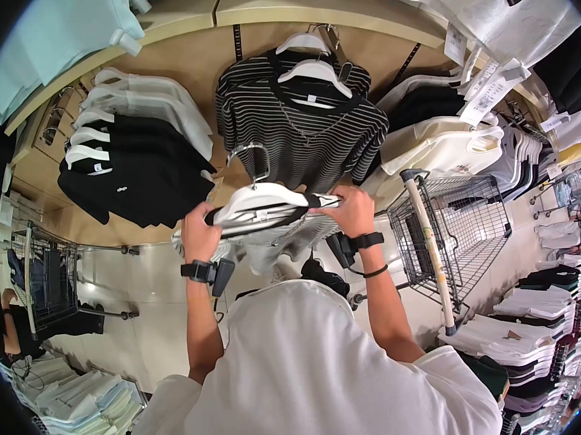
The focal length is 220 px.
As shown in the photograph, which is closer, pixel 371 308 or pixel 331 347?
pixel 331 347

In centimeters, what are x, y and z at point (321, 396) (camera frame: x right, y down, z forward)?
(2.9, 18.4, 17.4)

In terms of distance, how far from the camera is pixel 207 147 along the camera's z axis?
2.427 ft

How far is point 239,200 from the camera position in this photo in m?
0.337

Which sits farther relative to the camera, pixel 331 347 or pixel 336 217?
pixel 336 217

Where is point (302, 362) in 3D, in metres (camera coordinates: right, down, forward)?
(0.012, 0.178, 0.233)

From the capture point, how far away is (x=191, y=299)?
1.105ft

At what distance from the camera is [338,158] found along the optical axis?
0.749m

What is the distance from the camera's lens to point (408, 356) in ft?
0.871

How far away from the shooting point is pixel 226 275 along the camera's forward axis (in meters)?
0.383

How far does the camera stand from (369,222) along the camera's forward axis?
0.394 metres

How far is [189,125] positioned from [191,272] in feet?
1.540

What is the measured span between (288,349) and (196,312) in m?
0.177

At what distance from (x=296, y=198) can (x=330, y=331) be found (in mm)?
221

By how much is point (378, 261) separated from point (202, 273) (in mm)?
308

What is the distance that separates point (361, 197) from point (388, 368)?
0.935 ft

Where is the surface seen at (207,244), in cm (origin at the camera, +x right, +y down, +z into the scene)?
(-13.9, 4.5, 35.5)

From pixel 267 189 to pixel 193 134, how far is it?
1.479 feet

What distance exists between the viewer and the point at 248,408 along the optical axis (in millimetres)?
159

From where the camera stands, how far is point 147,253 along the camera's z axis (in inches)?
49.90
